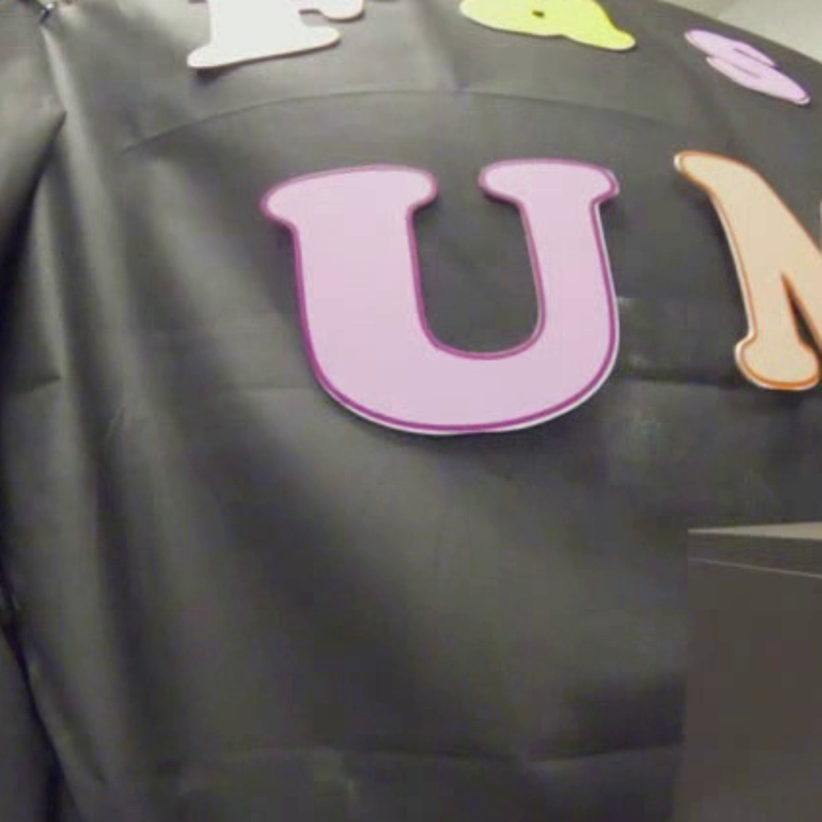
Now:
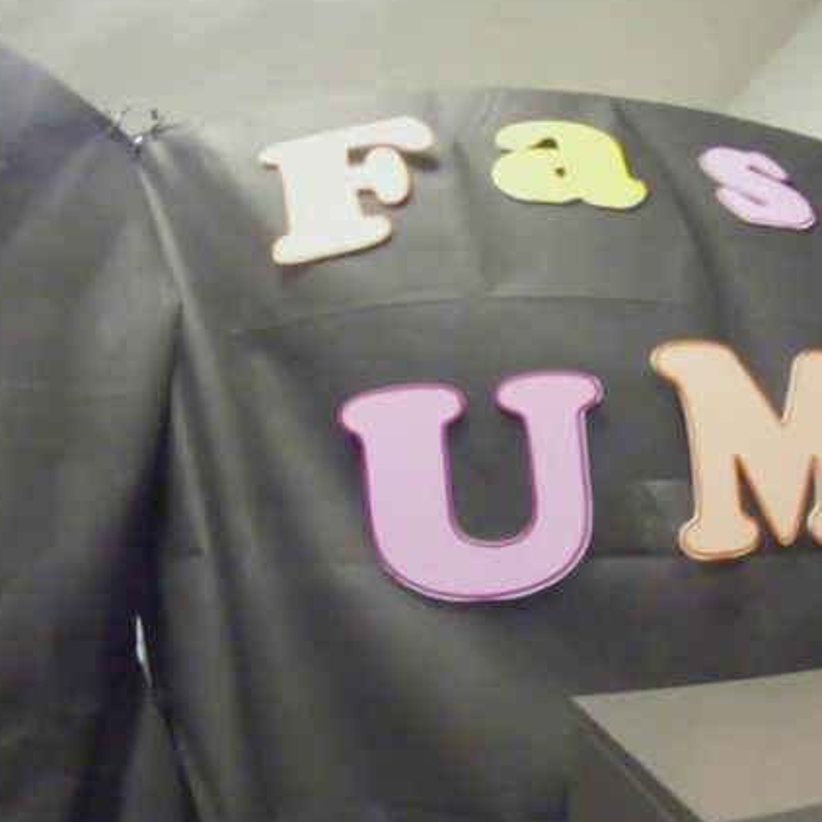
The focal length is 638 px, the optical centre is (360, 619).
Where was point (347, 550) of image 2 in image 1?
[273, 371]
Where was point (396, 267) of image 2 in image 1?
[345, 66]
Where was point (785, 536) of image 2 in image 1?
out of view
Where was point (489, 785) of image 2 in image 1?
[492, 712]
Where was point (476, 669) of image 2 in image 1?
[465, 534]
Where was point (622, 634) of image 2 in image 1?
[661, 484]
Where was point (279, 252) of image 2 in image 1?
[196, 59]
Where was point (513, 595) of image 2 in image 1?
[516, 425]
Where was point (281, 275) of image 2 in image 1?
[197, 80]
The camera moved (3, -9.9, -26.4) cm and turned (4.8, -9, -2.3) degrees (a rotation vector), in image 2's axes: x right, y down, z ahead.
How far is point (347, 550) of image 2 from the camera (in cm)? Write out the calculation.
Match in image 1: (273, 371)
Lens distortion: too large to triangulate
Depth by eye ≈ 78.9 cm
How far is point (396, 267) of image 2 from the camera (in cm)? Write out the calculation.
Match in image 1: (345, 66)
Lens distortion: too large to triangulate
Depth by eye ≈ 72.0 cm
